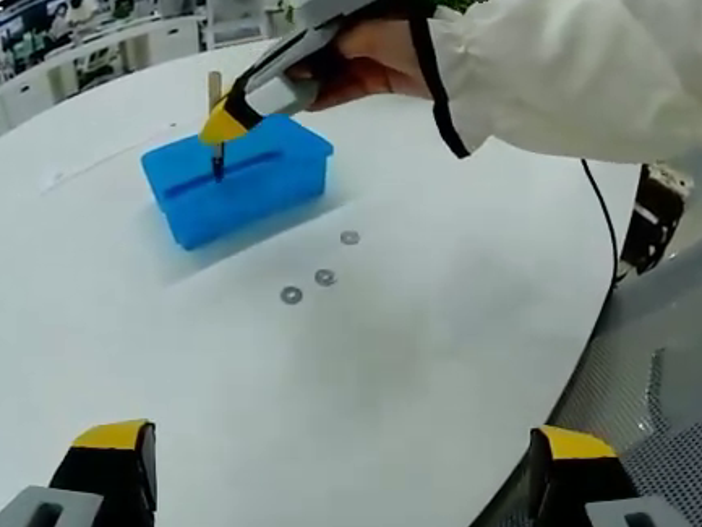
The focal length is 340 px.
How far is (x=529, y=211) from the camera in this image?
0.361m

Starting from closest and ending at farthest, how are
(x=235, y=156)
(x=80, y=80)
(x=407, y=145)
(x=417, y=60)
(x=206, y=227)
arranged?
(x=417, y=60)
(x=206, y=227)
(x=235, y=156)
(x=407, y=145)
(x=80, y=80)

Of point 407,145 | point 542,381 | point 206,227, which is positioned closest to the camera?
point 542,381

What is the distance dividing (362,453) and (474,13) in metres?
0.277

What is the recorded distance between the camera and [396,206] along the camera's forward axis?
34.1 centimetres

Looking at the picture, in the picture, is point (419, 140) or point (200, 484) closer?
point (200, 484)

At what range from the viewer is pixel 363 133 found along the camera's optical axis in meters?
0.452

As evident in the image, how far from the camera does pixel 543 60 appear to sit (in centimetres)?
14.3

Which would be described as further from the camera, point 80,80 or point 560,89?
point 80,80

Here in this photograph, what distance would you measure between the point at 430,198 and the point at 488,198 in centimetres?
7.5

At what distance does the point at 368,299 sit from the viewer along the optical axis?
0.260 meters

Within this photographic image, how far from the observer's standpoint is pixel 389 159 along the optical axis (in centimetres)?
40.6

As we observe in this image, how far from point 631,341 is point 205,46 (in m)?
2.833

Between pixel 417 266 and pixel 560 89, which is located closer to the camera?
pixel 560 89

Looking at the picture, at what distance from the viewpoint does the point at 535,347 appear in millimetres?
237

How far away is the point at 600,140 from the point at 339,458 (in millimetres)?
251

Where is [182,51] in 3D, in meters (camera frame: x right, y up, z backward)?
(-1.220, 1.542, -1.915)

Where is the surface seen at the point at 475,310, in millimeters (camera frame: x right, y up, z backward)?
(99, -38, -259)

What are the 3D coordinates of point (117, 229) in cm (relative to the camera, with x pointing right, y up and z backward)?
(-23.9, 3.4, -29.1)

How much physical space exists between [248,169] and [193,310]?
0.192m

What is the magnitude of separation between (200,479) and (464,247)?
0.283 meters

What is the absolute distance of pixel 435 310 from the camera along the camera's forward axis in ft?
0.841

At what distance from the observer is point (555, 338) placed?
9.60 inches
